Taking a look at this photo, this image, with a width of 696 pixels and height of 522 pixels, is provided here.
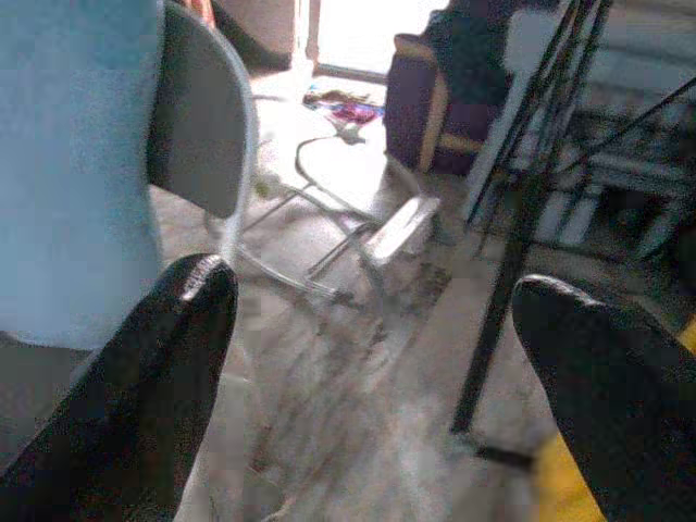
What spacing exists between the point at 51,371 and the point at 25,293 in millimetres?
87

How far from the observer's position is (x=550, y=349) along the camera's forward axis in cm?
8.9

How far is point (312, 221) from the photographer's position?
1322 mm

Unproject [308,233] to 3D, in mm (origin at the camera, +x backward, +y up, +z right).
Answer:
(-1280, 82, -125)

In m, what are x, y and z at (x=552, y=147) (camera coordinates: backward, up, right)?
(-0.632, 0.165, 0.290)

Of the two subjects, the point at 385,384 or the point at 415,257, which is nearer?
the point at 385,384

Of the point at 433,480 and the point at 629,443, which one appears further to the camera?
the point at 433,480

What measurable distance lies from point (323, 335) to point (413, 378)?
8.78 inches

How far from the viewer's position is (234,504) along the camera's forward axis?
2.373ft

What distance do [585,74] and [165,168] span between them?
61.0 centimetres

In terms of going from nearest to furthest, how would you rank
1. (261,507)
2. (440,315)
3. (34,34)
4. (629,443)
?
(629,443), (34,34), (261,507), (440,315)

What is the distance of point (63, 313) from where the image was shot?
1.416 feet

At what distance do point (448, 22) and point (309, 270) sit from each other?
86.8cm

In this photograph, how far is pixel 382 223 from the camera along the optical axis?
4.418 ft

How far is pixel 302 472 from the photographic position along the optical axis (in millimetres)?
777

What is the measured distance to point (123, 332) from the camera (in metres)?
0.069

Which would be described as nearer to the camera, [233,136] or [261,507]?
[233,136]

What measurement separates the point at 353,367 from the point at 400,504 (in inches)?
11.28

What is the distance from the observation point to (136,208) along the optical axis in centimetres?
40.7

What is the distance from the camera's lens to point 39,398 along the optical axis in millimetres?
426

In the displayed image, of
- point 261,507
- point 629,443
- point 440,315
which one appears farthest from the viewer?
point 440,315

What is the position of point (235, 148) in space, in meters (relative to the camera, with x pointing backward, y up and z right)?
(-0.409, 0.105, -0.108)

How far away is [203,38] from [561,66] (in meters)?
0.528
